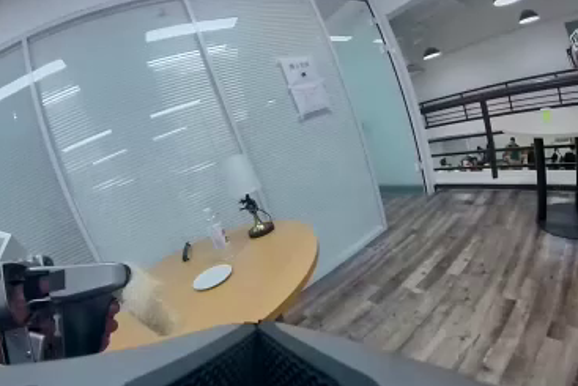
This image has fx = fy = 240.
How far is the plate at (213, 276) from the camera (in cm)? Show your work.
Actual size ≈ 15.9 cm
Edges: (193, 287), (232, 268)
Size in the image = √((232 - 193)² + (287 - 268)²) = 43 px
Depth = focal length · actual size / size in the image = 240 · 15.9 / 43 = 88.7 cm
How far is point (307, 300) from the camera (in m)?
1.656
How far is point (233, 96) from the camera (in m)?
1.529
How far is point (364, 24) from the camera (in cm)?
214.7
